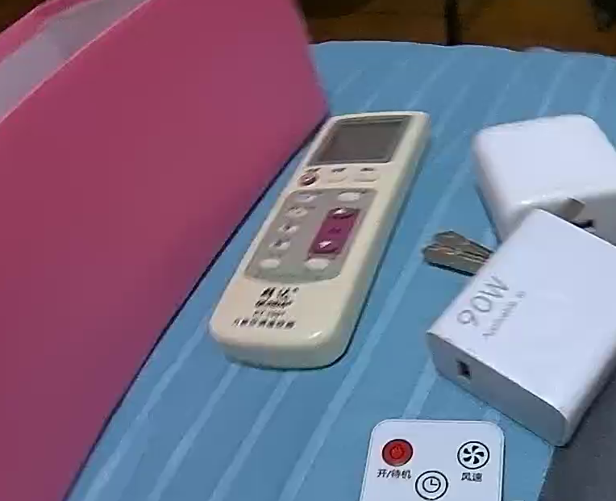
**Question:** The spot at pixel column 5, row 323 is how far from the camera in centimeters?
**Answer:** ~17.0 cm

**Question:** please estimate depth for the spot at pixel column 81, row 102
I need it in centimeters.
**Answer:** ~18.6 cm

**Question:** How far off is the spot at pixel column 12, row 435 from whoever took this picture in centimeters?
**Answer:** ~17.3 cm

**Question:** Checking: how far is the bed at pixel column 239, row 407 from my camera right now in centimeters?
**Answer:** ~19.9 cm

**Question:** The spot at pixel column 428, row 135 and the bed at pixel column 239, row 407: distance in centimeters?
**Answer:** ~15.2 cm

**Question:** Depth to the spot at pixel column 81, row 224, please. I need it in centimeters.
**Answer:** ~19.3 cm

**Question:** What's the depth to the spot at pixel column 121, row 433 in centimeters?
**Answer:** ~20.7 cm

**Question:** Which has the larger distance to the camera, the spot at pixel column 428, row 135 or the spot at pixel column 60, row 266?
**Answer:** The spot at pixel column 428, row 135

